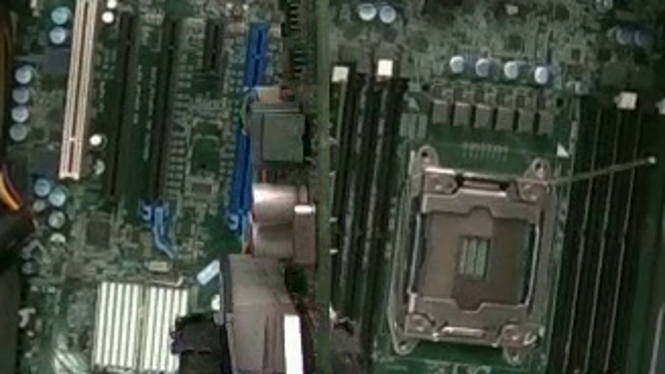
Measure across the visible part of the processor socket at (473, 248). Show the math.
Real size ≈ 8.3 cm
Edges: (462, 342), (482, 173)
Size in the image = √((482 - 462)² + (342 - 173)²) = 170 px
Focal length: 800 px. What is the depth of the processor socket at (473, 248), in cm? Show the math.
Depth = focal length · real size / size in the image = 800 · 8.3 / 170 = 39.1 cm
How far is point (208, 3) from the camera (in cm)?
38.5
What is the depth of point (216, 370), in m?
0.129
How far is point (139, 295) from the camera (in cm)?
38.6
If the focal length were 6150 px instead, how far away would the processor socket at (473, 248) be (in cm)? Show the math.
Depth = focal length · real size / size in the image = 6150 · 8.3 / 170 = 300.3 cm
